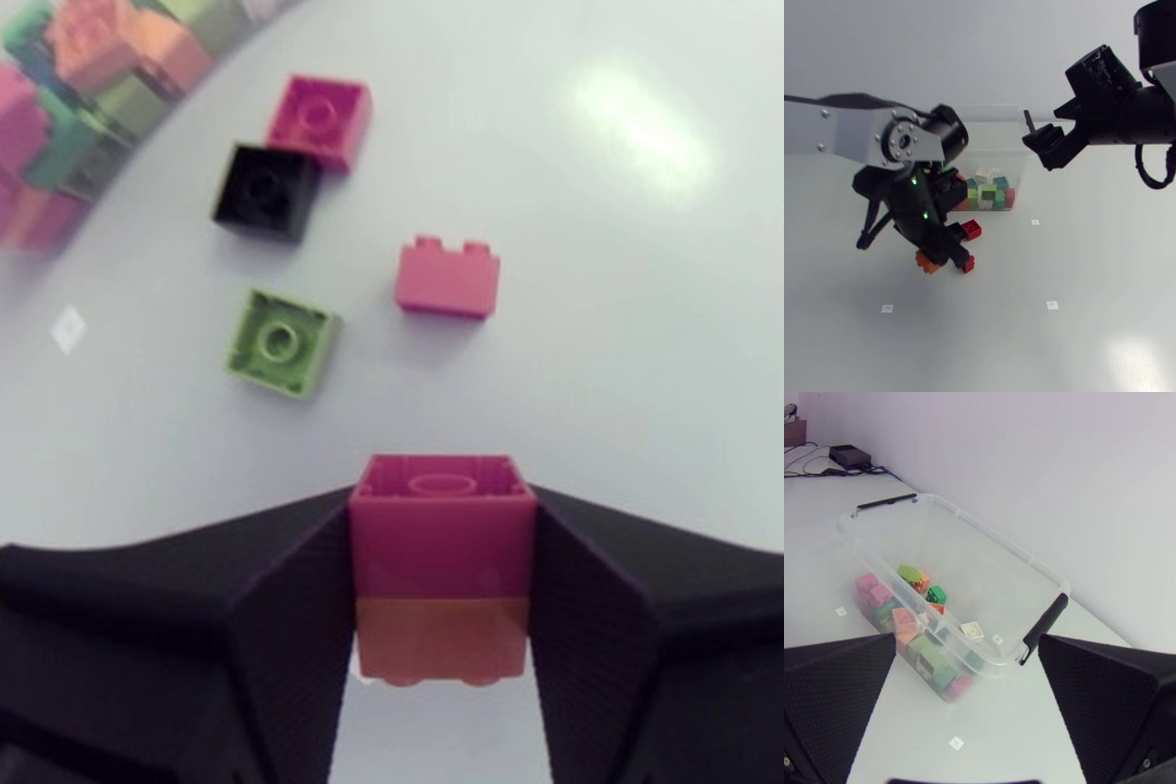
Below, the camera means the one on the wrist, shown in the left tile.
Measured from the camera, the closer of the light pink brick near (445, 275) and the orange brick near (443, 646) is the orange brick.
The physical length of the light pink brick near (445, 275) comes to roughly 3 cm.
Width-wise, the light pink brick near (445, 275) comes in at 2 cm.
